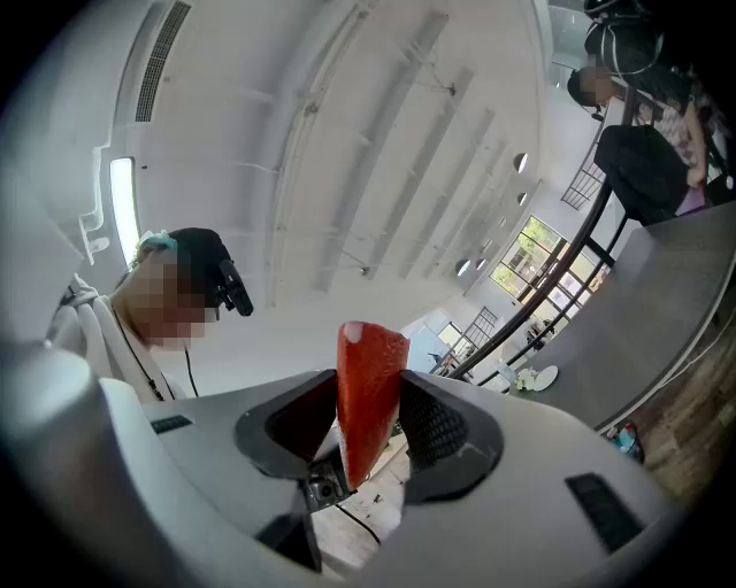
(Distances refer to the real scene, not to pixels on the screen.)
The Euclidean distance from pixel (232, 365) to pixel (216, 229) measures 190 centimetres.
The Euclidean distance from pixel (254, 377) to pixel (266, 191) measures 252 centimetres.
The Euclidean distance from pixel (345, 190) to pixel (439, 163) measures 234 centimetres.
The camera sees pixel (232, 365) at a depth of 206 centimetres.
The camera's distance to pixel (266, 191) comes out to 164 centimetres.
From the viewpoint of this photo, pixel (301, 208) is 222 centimetres away.
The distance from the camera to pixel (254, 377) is 216 centimetres.
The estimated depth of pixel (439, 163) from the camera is 314 centimetres.
